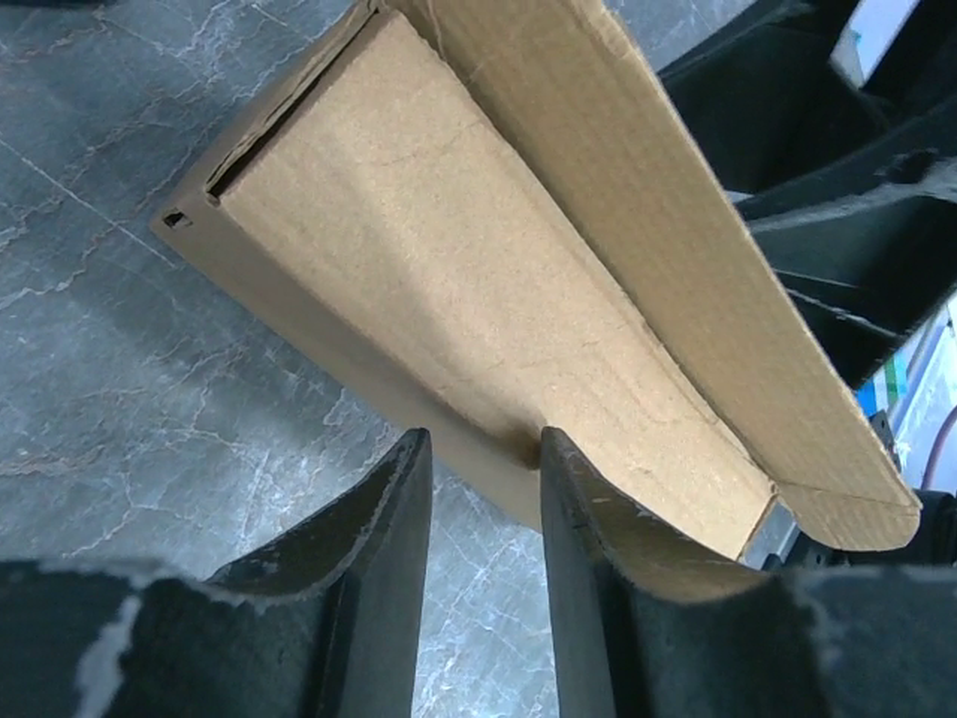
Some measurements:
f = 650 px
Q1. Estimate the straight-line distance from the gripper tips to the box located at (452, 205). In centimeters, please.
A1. 5.4

